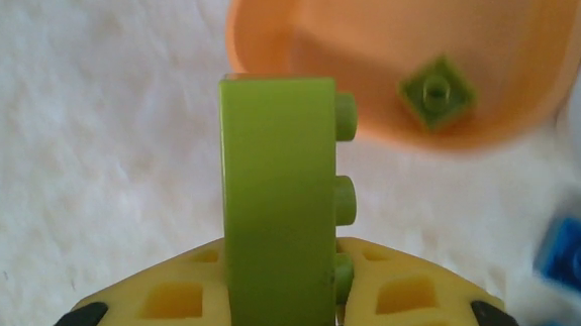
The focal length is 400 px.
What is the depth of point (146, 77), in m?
0.314
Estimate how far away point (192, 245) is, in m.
0.273
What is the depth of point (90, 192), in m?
0.313
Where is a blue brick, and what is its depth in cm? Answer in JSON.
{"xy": [567, 258], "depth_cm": 18.2}
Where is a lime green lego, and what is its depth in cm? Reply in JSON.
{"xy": [288, 201], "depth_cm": 6.6}
